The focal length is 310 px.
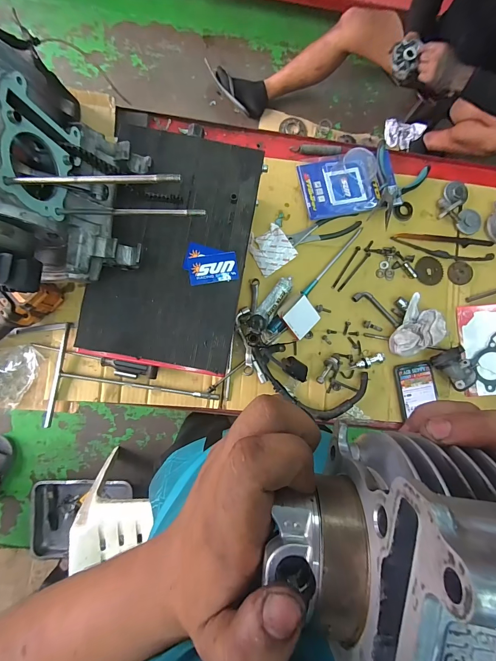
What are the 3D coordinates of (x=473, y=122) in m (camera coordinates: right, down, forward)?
(0.798, -0.734, 1.102)

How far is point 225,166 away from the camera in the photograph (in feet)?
1.578

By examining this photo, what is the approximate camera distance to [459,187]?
67.2 cm

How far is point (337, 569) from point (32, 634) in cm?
21.6

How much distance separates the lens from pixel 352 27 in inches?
46.17

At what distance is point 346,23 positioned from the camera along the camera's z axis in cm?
117.2

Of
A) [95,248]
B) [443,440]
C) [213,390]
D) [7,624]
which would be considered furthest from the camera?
[213,390]

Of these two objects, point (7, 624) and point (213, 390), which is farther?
point (213, 390)

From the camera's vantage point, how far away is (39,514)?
4.075ft

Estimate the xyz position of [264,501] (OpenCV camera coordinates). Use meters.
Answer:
(0.006, 0.066, 0.120)

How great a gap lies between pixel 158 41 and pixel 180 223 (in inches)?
58.57

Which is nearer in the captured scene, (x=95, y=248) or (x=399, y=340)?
(x=95, y=248)

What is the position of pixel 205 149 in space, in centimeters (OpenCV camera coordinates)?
(-6.6, -28.1, 48.3)

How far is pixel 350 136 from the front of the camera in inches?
55.66

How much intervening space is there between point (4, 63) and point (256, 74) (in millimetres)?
1445

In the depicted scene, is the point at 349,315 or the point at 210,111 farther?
the point at 210,111

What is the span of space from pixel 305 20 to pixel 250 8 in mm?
249

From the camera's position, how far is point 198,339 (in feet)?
1.535

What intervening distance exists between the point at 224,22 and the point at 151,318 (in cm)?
165.2

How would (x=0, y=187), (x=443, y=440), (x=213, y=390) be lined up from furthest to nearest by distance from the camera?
(x=213, y=390) > (x=0, y=187) > (x=443, y=440)

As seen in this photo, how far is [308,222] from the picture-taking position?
656 mm

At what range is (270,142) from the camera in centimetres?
66.1

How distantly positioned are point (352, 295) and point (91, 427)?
1.175 m
